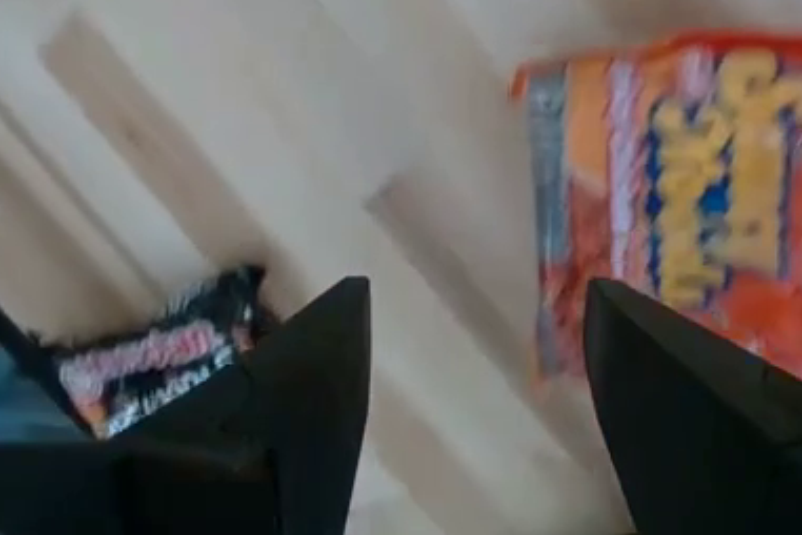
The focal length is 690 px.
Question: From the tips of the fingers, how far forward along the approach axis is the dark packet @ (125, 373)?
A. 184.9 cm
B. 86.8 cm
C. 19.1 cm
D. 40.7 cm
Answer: C. 19.1 cm

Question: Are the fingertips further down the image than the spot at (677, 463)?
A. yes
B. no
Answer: B. no

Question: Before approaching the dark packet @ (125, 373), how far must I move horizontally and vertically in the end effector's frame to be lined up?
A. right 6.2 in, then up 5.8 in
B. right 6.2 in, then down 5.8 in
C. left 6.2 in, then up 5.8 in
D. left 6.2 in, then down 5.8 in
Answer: D. left 6.2 in, then down 5.8 in

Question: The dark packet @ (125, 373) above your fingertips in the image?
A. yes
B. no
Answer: B. no

